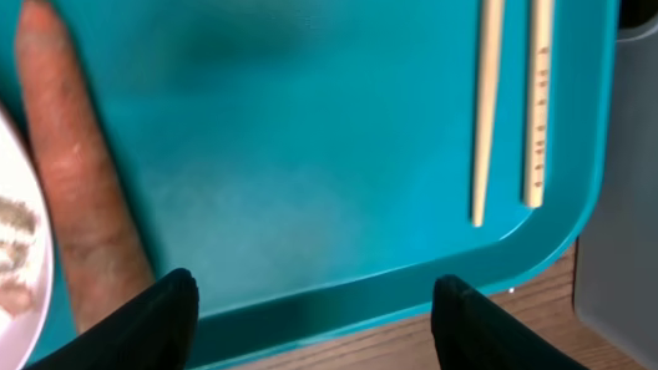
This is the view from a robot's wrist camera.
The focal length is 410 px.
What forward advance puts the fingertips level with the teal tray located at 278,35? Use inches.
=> 3.1 inches
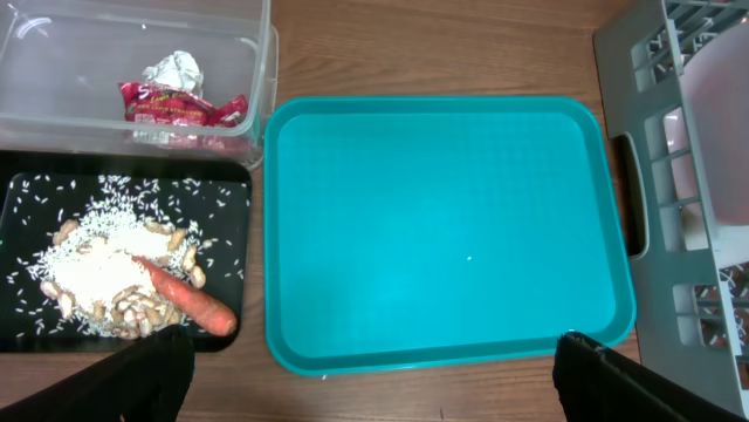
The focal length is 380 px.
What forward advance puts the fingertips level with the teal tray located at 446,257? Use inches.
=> 11.5 inches
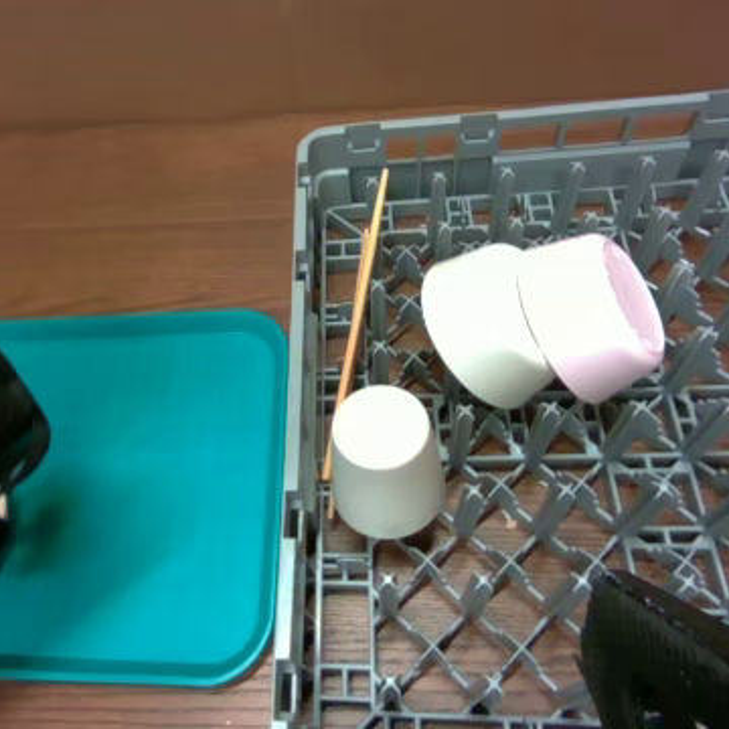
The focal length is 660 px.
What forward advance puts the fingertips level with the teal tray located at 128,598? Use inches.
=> 11.5 inches
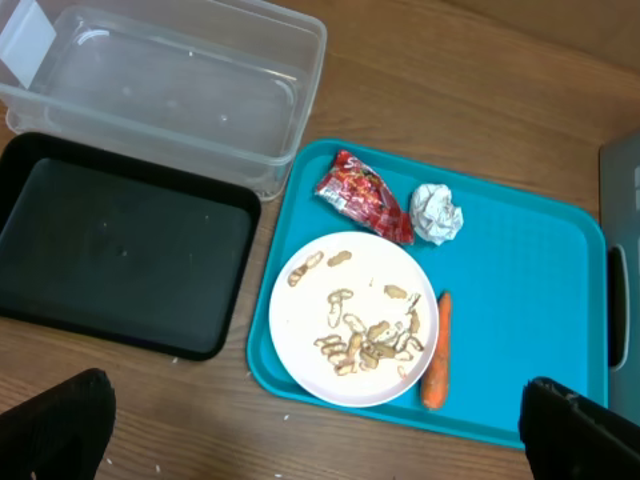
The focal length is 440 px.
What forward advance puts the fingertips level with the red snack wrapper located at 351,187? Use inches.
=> 16.3 inches
